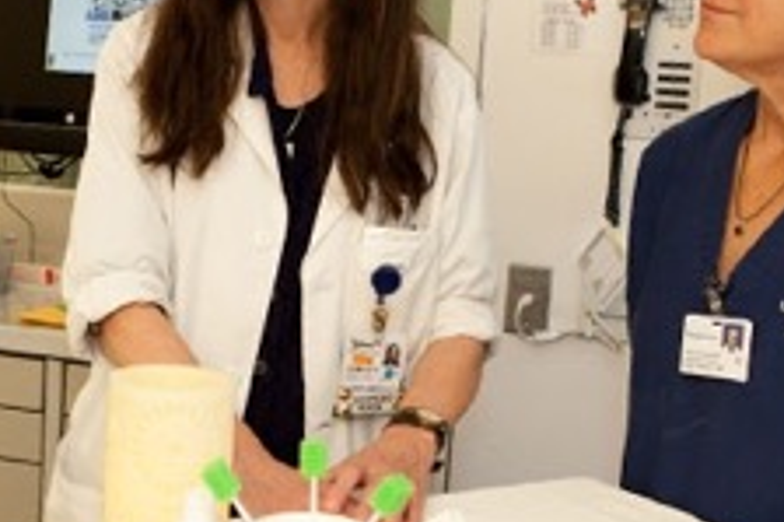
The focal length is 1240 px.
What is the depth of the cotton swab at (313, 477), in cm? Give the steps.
Edge pixels: (313, 436), (313, 512)
Actual size ≈ 5.5 cm
Size in pixels = 512 - 436 = 76 px
Depth = focal length · actual size / size in pixels = 1240 · 5.5 / 76 = 89.7 cm
